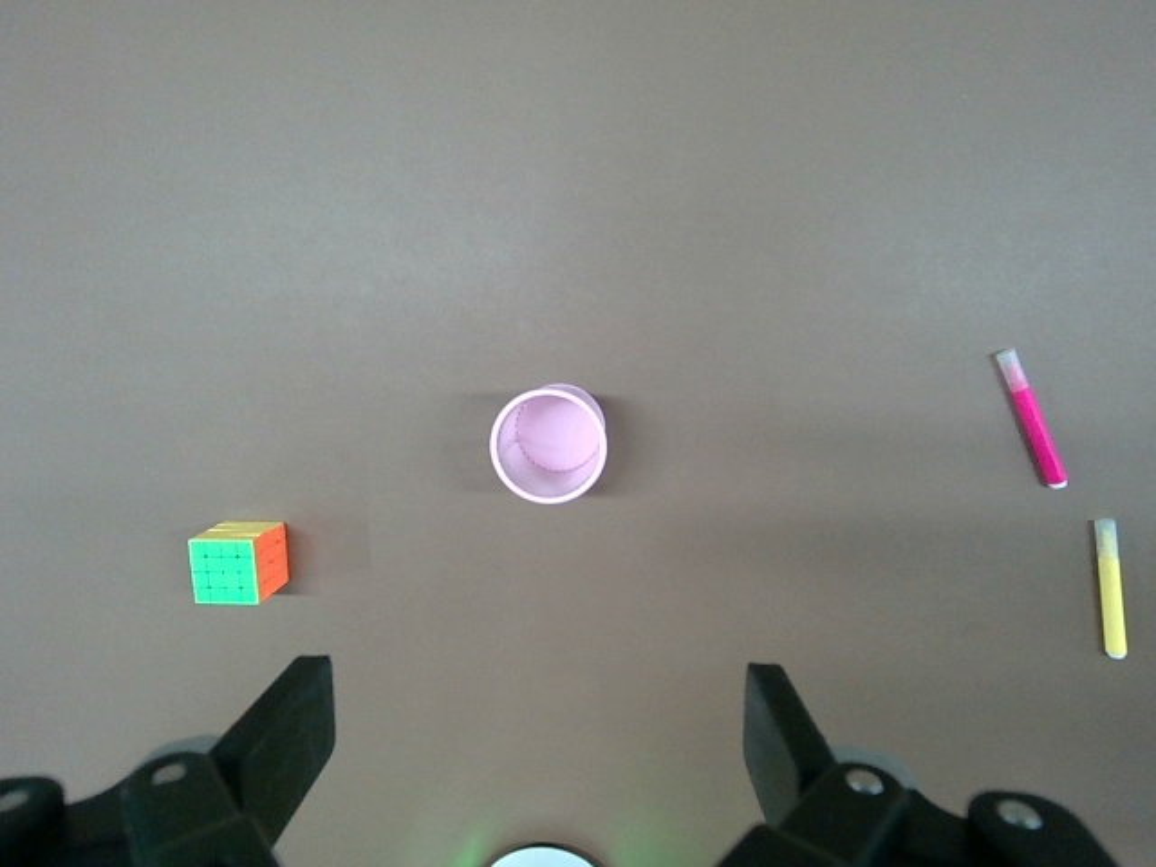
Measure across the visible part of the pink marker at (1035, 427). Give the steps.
True span ≈ 13.0 cm
Edge pixels: (1005, 351), (1059, 488)
Span in pixels = √((1059 − 1005)² + (488 − 351)²) = 147 px
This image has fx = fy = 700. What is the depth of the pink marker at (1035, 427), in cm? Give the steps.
Distance = focal length × true span / span in pixels = 700 × 13.0 / 147 = 61.9 cm
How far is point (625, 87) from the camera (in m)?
0.589
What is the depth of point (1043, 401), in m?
0.610
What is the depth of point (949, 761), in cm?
66.6
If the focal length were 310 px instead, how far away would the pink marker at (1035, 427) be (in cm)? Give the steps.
Distance = focal length × true span / span in pixels = 310 × 13.0 / 147 = 27.4 cm
